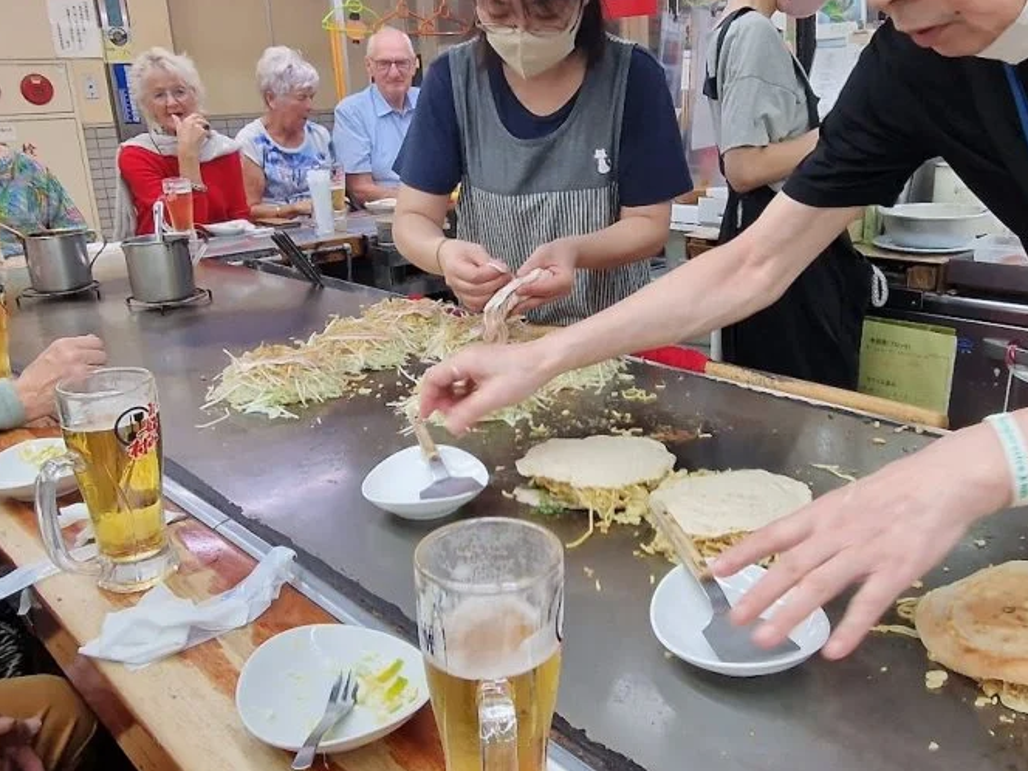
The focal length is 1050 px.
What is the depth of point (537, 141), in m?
1.551
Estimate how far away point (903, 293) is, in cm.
204.5
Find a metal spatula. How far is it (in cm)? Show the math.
Location: (717, 599)
Endpoints: (647, 500), (756, 660)
Apparent size = √((756 − 647)² + (660 − 500)²) = 194 px
Actual size ≈ 13.5 cm
Distance = focal length × actual size / apparent size = 1050 × 13.5 / 194 = 73.1 cm
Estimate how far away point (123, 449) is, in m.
0.882
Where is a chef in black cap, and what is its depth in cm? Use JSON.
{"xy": [539, 121], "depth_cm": 155.1}
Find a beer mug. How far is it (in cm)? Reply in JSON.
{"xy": [494, 686], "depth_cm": 55.9}
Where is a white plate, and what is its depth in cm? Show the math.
Location: (308, 683)
Endpoints: (236, 700), (421, 669)
Apparent size = √((421 − 236)² + (700 − 669)²) = 188 px
Actual size ≈ 13.0 cm
Distance = focal length × actual size / apparent size = 1050 × 13.0 / 188 = 72.6 cm
